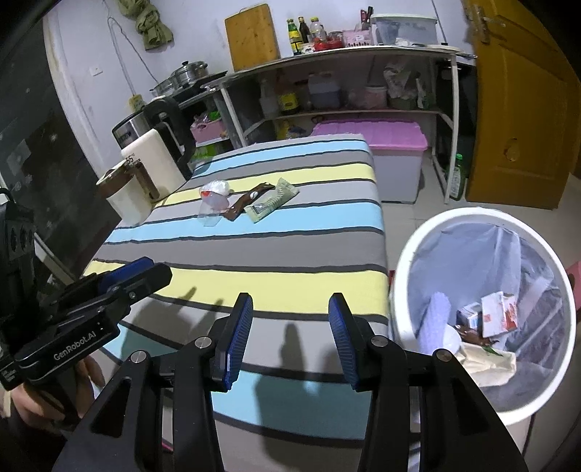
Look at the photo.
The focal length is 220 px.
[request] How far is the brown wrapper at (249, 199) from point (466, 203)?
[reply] Around 111 cm.
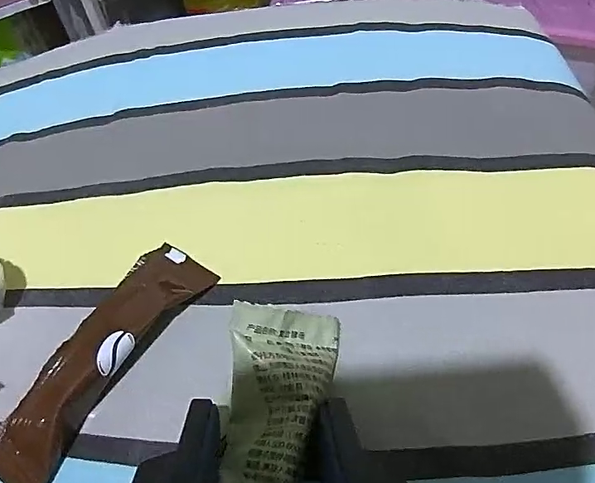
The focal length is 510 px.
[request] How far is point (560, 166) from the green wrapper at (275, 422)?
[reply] Around 14 cm.
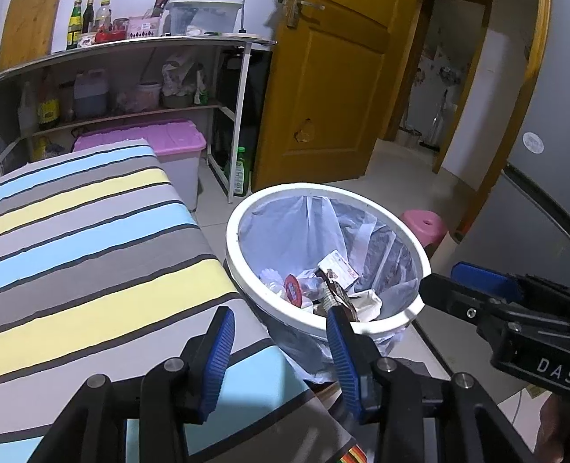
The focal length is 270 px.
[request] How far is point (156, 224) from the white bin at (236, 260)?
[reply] Around 11 cm.
